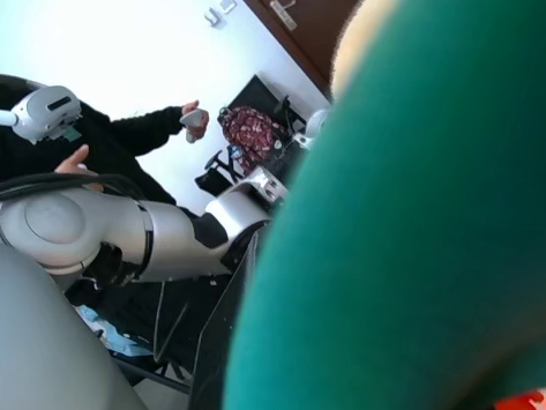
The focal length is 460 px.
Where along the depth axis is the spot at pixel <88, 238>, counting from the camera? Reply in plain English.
It's 32.5cm away.
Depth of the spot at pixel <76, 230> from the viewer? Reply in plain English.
It's roughly 31.8cm from the lens.
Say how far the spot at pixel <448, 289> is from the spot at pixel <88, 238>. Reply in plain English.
roughly 31.2cm
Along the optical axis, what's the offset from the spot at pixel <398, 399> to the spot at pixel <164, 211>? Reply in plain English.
The spot at pixel <164, 211> is farther by 33.1cm.
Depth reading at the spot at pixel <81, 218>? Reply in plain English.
Somewhere near 32.5cm.
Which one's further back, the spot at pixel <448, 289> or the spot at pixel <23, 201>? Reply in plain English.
The spot at pixel <23, 201>, it's more distant.
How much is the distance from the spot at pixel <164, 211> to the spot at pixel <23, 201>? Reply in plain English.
It's about 11.3cm.
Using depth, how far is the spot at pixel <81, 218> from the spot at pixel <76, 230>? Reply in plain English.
Straight line: 1.1cm.
